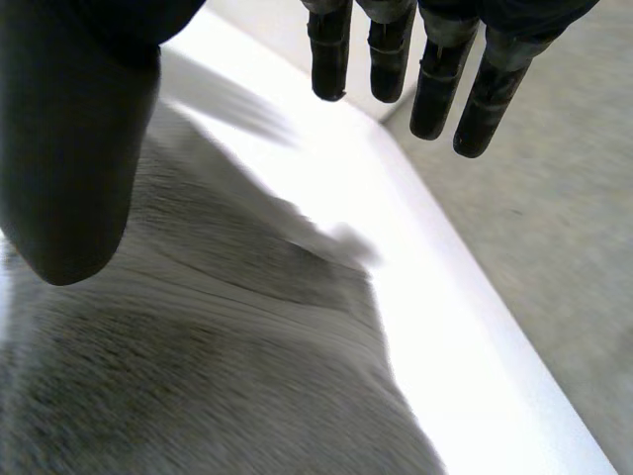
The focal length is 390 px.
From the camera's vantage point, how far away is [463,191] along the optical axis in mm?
717

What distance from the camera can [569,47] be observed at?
63.5 centimetres

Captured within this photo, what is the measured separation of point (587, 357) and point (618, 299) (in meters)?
0.09

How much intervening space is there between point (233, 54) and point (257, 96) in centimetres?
9.4

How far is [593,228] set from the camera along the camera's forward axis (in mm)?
557

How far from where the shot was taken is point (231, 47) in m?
0.53

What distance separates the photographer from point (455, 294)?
19.61 inches

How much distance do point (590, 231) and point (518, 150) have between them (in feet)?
0.58

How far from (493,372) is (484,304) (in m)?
0.13

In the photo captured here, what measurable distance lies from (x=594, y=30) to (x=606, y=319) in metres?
0.45

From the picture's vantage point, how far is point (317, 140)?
1.719 ft

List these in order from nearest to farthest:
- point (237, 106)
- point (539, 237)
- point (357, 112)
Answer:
1. point (237, 106)
2. point (539, 237)
3. point (357, 112)

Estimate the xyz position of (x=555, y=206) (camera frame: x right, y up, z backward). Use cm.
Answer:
(37.6, 4.3, -60.0)

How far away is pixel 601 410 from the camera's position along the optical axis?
20.10 inches

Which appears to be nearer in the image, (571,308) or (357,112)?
(571,308)

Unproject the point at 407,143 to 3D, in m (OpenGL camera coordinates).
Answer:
(0.202, 0.192, -0.830)

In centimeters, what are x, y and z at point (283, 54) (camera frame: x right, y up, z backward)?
(-5.1, 30.9, -66.9)

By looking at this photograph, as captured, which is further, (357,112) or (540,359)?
(357,112)

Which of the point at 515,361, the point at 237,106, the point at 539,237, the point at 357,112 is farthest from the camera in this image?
the point at 357,112

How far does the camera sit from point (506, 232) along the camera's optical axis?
64.5 cm

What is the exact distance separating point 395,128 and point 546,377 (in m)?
0.56

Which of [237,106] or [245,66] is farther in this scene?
[245,66]

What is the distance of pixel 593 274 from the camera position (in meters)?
0.55
